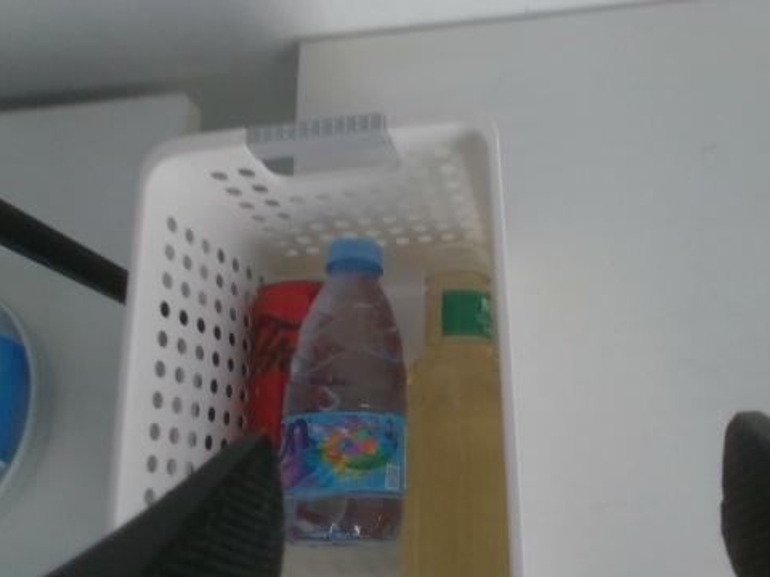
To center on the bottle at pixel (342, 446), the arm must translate left.
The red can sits 17.0 inches from the camera.
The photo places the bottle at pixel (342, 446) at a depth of 13.3 inches.
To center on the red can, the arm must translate left.
